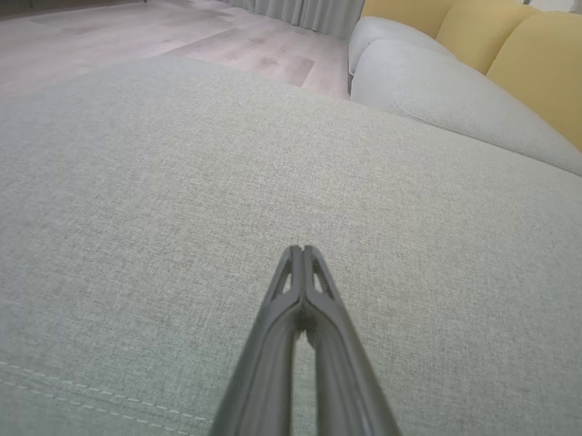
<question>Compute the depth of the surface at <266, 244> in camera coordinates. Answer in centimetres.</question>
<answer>Roughly 19.1 cm</answer>
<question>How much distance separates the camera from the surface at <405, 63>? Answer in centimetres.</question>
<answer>Roughly 93.0 cm</answer>
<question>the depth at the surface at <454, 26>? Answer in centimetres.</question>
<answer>Roughly 202.6 cm</answer>
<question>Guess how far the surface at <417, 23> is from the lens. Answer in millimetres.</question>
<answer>Roughly 2359 mm</answer>
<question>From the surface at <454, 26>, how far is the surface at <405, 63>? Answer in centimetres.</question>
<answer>Roughly 159.1 cm</answer>
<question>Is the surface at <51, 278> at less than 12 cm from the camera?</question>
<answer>No</answer>
